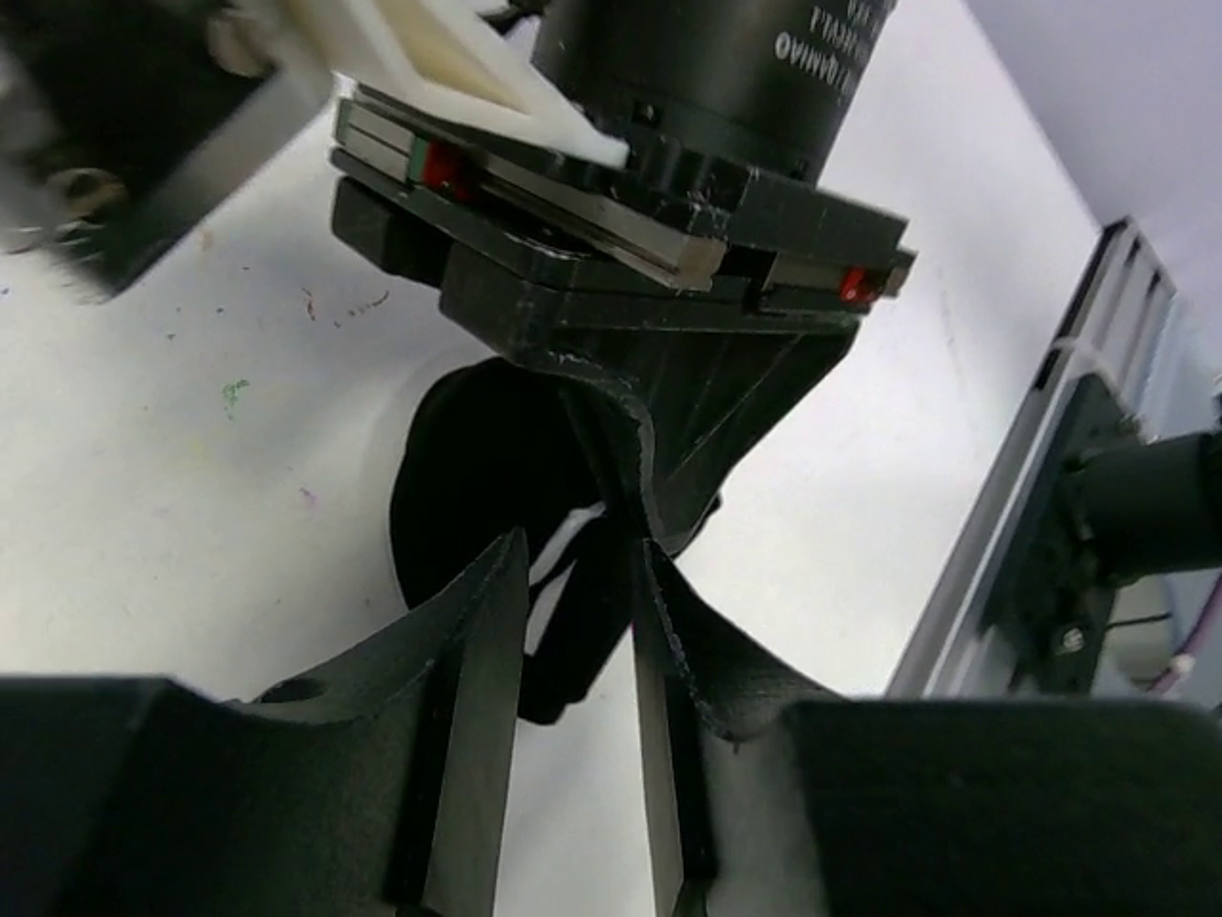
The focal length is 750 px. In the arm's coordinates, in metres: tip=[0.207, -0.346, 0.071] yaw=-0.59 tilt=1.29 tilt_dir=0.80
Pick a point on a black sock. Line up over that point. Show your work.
Black sock: pixel (478, 488)
Going straight down, the gripper lands at: (460, 595)
Error right in the picture ~ -0.001 m
Error up in the picture ~ 0.027 m
Picture right, in the arm's axes = (cos(yaw), sin(yaw)) = (cos(-0.59), sin(-0.59)) = (0.831, -0.556)
Picture up, in the arm's axes = (-sin(yaw), cos(yaw)) = (0.556, 0.831)
Move = error right * picture right + error up * picture up = -0.001 * (0.831, -0.556) + 0.027 * (0.556, 0.831) = (0.014, 0.023) m
Target = tip + move = (0.207, -0.346) + (0.014, 0.023) = (0.221, -0.323) m
Distance to move = sqrt(0.014**2 + 0.023**2) = 0.027 m
Already lined up (within 0.02 m)? 0.027 >= 0.02, so no
